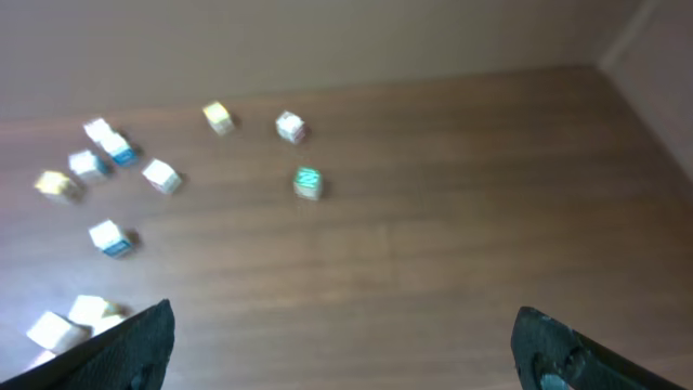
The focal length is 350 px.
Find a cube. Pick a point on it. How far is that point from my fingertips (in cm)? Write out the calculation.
Where the fingertips would meet: at (342, 323), depth ≈ 9.5 cm
Cube: at (309, 179), depth ≈ 50.1 cm
Forward = object depth − fingertip depth = 50.1 − 9.5 = 40.6 cm
Right of the fingertips ≈ -4.8 cm
Down from the fingertips ≈ -5.6 cm
Total distance = √(forward² + right² + down²) = √(40.6² + (-4.8)² + (-5.6)²) = 41.3 cm
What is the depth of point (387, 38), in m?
0.577
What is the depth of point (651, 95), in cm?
59.3
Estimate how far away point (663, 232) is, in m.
0.492
